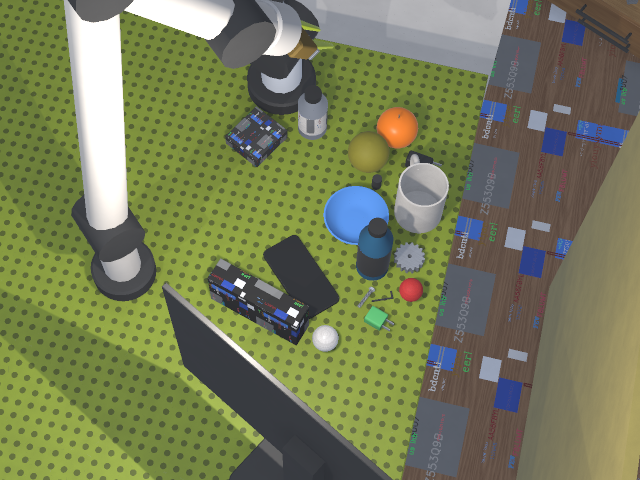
Work out how far the bottle located at [374, 250] is from the camera's viewpoint. I need it in meters. No need to be exact. Tell me briefly. Answer: The camera is separated from the bottle located at [374, 250] by 1.9 metres.
i need the depth for the ball located at [411, 289]
I need it in meters. No need to be exact. Tell me briefly. Answer: The ball located at [411, 289] is at a depth of 1.9 metres.
How far back from the lens is the point at [590, 114]? I need it in meters. No need to be exact. Tell me briefly. Answer: The camera sees the point at [590, 114] at a depth of 3.1 metres.
